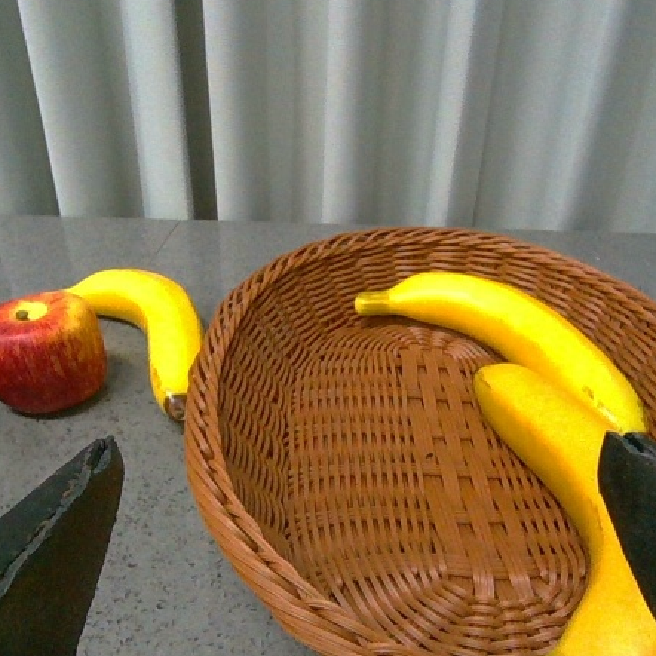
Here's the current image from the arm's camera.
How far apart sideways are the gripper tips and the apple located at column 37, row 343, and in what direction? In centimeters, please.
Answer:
The lateral move that lines the hand up with the apple located at column 37, row 343 is 15.2 cm left.
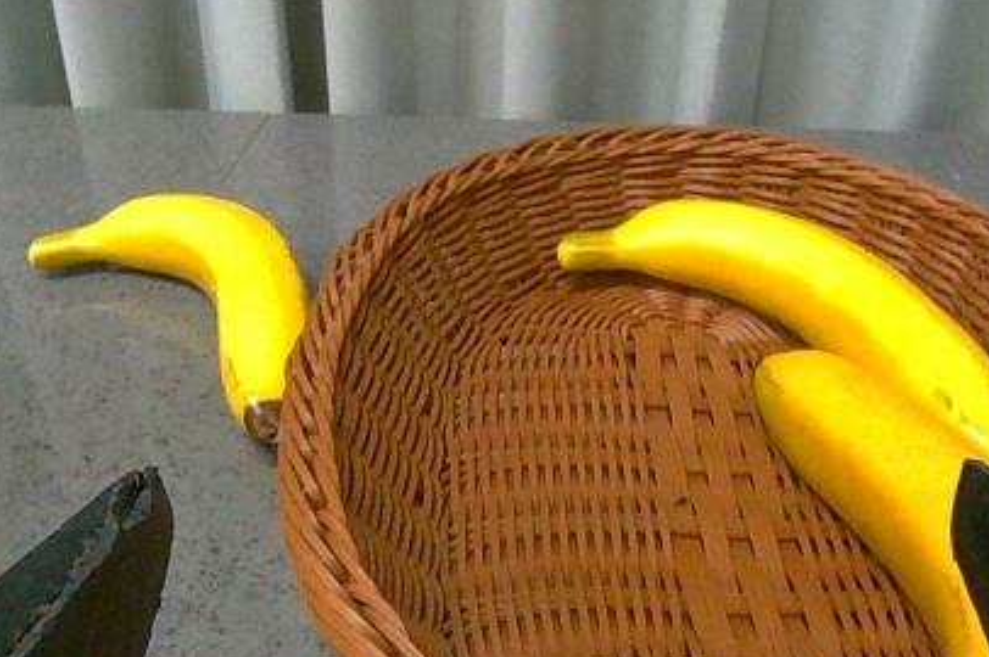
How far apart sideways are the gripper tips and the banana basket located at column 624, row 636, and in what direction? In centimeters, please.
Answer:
The lateral move that lines the hand up with the banana basket located at column 624, row 636 is 3.8 cm right.
